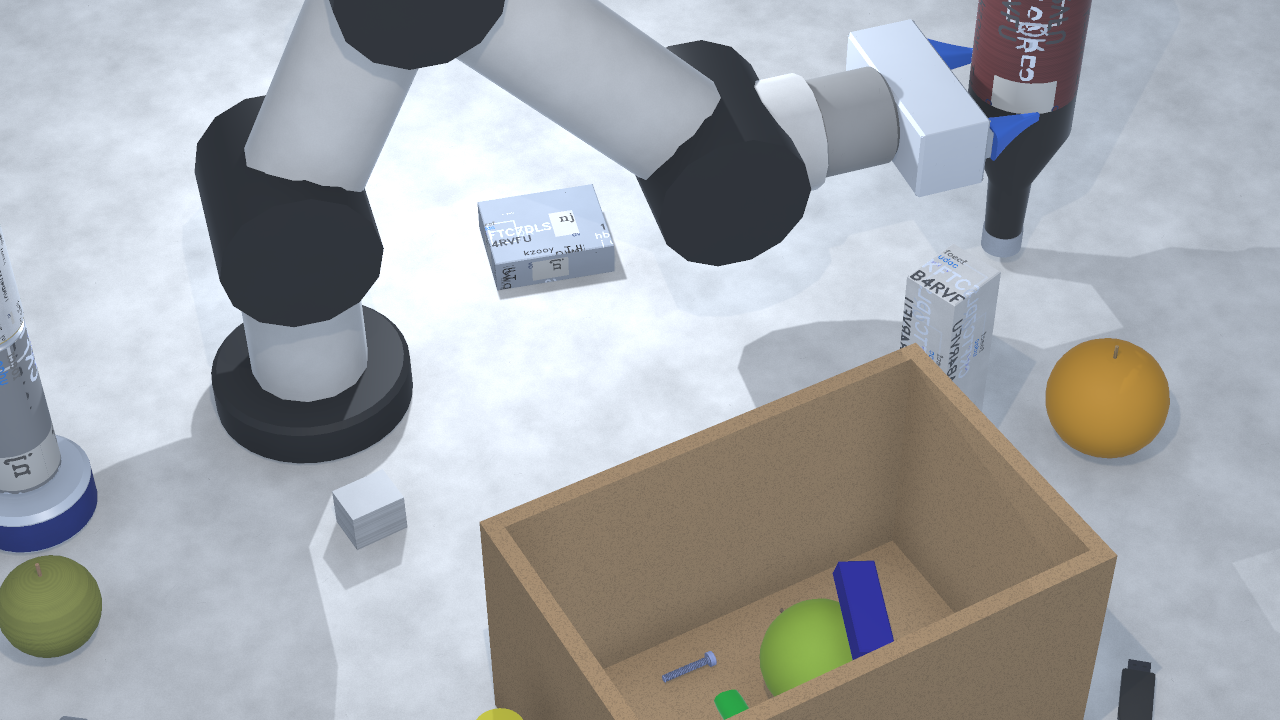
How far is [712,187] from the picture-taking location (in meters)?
1.483

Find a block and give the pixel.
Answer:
(862, 606)

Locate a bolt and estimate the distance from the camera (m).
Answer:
(691,666), 1.417 m

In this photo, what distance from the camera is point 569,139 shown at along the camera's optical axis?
181.5 cm

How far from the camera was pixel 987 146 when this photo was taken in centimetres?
154.2

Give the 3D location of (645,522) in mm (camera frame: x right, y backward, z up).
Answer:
(3, -1352, -97)

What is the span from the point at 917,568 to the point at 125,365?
58.8 centimetres

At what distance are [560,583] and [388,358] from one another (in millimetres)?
301

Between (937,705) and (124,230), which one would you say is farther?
(124,230)

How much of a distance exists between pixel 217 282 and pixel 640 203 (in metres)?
0.329

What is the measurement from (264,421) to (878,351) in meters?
0.441

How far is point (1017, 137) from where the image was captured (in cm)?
158.2

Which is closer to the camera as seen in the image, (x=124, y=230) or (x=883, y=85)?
(x=883, y=85)

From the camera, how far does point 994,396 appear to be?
1.601 metres

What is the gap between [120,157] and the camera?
5.917ft

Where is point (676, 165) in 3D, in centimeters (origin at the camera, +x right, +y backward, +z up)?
(2.4, -147.3, 12.7)

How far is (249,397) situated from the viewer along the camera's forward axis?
155.7 cm

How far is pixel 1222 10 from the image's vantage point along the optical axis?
6.350 feet
